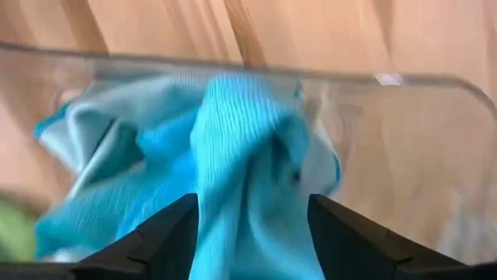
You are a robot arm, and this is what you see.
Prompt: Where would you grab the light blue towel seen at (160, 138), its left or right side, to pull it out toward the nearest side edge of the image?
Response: Left

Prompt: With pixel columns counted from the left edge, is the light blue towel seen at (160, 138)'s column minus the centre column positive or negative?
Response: Negative

